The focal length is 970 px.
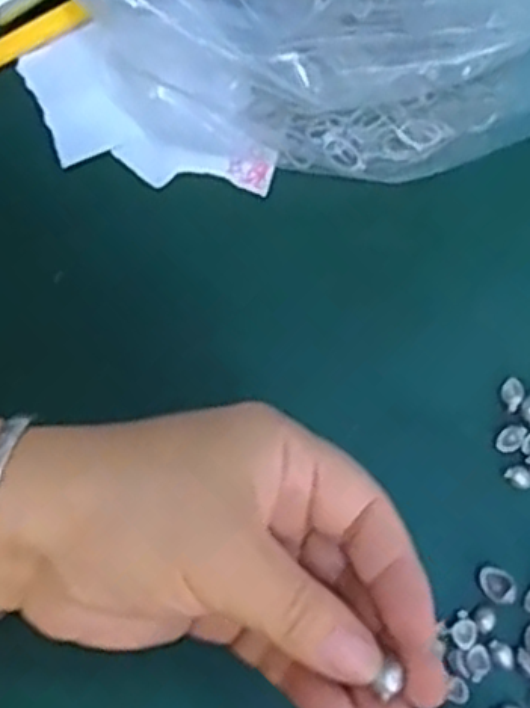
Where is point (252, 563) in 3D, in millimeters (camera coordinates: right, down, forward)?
(-3, 54, 250)

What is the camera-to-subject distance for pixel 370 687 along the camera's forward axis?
260mm

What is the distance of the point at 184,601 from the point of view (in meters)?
0.249

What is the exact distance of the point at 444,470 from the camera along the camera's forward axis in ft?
1.087

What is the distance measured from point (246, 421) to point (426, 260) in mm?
116

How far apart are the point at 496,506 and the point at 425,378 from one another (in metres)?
0.050

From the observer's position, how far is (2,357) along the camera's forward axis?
337 millimetres

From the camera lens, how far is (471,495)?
12.94 inches

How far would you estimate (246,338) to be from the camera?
13.67 inches

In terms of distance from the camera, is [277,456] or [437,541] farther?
[437,541]

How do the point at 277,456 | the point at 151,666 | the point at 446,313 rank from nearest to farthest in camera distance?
the point at 277,456, the point at 151,666, the point at 446,313

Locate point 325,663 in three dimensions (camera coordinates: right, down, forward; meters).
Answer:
(0.016, 0.082, 0.256)

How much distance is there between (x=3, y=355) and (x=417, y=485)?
0.150 metres

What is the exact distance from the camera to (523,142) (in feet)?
1.192

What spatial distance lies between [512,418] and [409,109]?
0.120m

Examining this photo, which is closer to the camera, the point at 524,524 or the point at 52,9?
the point at 524,524

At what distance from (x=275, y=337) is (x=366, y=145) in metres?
0.080

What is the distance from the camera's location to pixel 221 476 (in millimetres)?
254

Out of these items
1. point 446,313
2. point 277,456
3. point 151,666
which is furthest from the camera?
point 446,313

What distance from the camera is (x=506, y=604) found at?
1.038ft

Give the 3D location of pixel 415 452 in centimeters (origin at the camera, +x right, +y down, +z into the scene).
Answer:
(5.2, 3.4, 33.3)

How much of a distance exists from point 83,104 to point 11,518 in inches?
7.15

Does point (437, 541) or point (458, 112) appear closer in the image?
point (437, 541)
